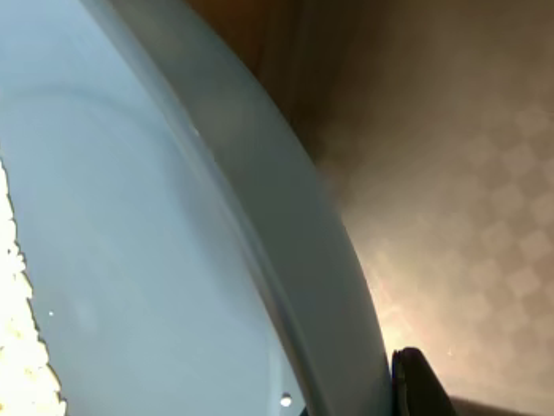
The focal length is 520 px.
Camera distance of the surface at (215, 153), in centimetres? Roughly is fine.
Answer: The depth is 6 centimetres.
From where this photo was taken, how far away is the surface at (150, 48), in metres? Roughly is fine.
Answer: Estimated at 0.07 metres.
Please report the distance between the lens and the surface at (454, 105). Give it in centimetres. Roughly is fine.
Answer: Roughly 21 centimetres from the viewpoint.
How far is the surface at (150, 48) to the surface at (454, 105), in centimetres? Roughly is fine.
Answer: They're about 17 centimetres apart.
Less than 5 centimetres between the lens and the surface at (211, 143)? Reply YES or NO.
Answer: NO
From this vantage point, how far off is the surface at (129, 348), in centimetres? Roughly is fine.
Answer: Somewhere near 16 centimetres.
